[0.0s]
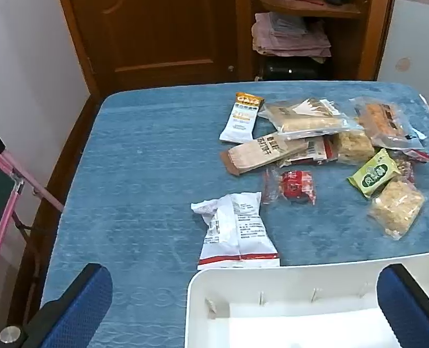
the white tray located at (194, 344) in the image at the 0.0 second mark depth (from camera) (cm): 26.5
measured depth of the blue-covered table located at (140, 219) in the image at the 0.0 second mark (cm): 43.8
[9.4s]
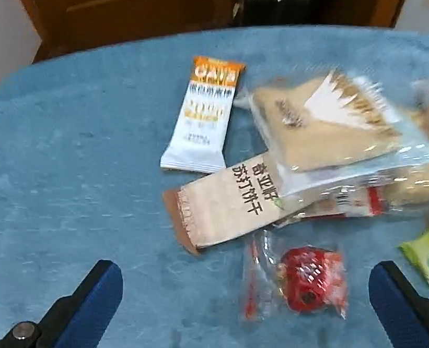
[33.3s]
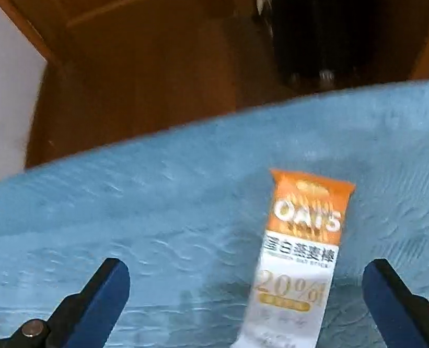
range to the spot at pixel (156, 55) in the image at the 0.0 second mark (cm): 157.9
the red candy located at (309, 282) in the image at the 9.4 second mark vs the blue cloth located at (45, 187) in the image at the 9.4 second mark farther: blue cloth
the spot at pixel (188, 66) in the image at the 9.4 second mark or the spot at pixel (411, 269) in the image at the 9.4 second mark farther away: spot at pixel (188, 66) in the image at the 9.4 second mark
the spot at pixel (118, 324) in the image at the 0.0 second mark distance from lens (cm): 34.1
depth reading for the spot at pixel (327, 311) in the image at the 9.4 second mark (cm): 21.0
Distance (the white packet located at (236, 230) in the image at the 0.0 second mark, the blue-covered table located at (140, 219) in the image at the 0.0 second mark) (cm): 15.1
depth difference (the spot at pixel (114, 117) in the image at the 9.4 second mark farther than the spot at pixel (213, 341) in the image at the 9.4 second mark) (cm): 9.4
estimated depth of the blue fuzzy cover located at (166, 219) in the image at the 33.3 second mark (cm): 20.8
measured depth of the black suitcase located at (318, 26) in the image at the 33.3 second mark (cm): 71.6
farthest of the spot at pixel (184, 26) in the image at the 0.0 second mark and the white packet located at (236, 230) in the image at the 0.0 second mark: spot at pixel (184, 26) in the image at the 0.0 second mark
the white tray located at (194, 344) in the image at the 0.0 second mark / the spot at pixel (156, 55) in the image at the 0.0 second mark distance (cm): 155.0
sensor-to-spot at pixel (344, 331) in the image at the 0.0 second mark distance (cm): 30.8
